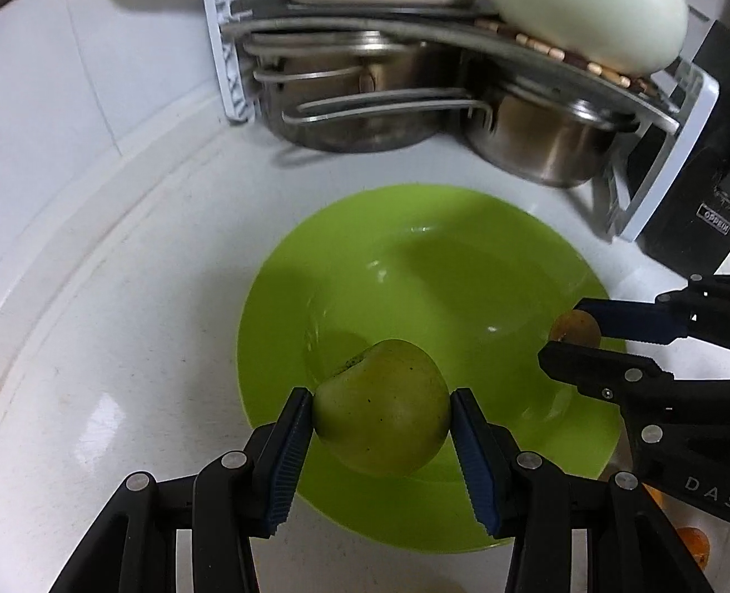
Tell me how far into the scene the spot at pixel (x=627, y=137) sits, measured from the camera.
I'd estimate 298mm.
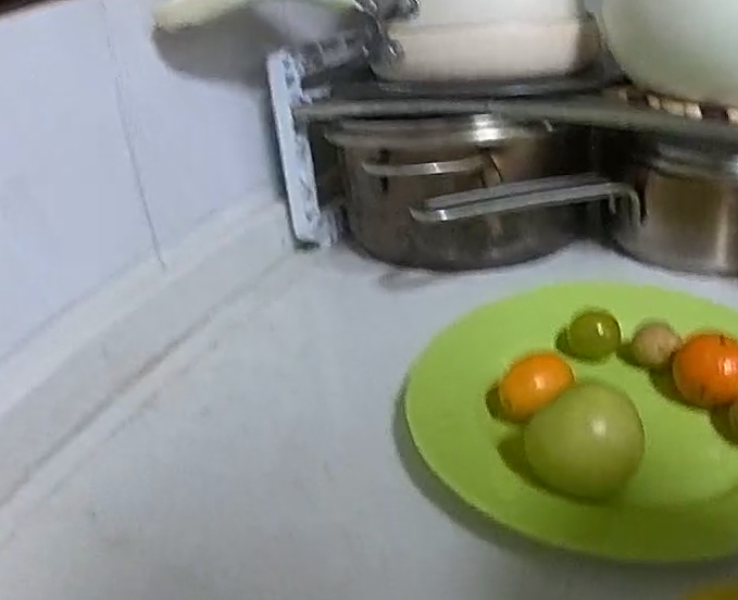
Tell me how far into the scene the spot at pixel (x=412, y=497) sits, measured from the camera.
I'd estimate 289mm.
